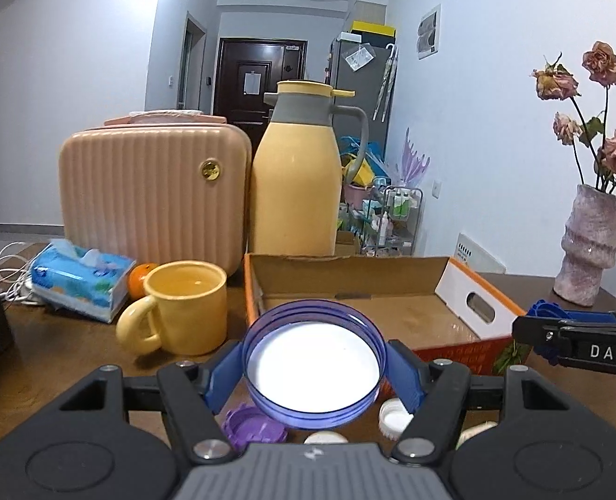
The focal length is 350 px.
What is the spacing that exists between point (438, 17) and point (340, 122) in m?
1.333

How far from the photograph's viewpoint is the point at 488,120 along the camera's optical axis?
4.400 ft

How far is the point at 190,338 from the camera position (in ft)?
1.181

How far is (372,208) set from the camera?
7.811 ft

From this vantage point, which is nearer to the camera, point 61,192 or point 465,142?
point 61,192

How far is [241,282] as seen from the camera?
0.544m

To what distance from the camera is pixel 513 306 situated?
1.295ft

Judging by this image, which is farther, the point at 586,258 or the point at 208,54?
the point at 208,54

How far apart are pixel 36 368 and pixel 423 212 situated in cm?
208.3

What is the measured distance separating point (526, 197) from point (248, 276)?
1128 mm

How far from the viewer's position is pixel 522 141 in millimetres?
1098

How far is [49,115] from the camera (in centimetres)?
223.4

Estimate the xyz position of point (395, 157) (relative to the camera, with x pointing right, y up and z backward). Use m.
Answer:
(0.698, 0.743, -2.668)

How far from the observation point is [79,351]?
33.9 cm

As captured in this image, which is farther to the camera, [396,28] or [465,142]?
[396,28]

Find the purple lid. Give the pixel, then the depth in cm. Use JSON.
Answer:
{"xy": [313, 366], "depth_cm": 14.7}

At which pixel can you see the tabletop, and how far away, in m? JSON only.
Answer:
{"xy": [83, 347], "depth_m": 0.347}

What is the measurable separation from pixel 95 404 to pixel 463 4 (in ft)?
7.102

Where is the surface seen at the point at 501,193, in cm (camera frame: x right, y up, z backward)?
(78.8, 23.4, -125.7)
